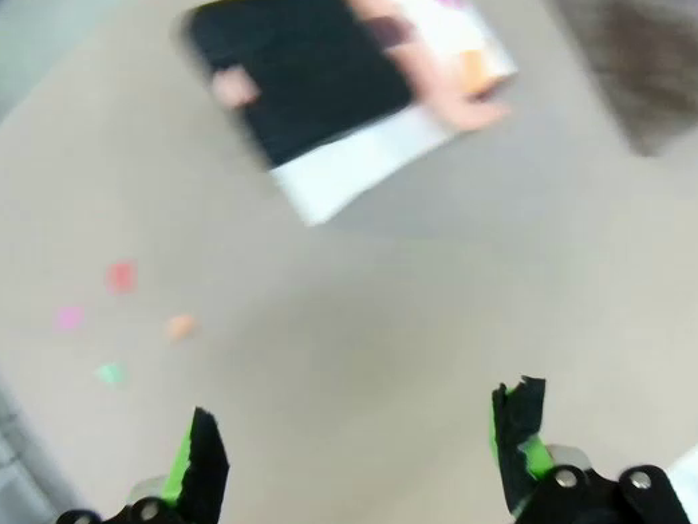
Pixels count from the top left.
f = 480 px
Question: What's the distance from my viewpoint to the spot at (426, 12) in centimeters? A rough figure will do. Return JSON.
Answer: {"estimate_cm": 25}

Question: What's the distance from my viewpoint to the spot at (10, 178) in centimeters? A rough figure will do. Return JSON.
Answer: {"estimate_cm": 35}

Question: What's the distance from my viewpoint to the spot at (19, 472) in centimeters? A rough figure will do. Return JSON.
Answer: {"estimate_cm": 138}

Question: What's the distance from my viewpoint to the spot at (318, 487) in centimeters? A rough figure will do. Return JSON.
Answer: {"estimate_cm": 36}

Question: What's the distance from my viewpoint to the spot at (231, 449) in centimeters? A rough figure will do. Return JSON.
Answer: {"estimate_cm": 36}

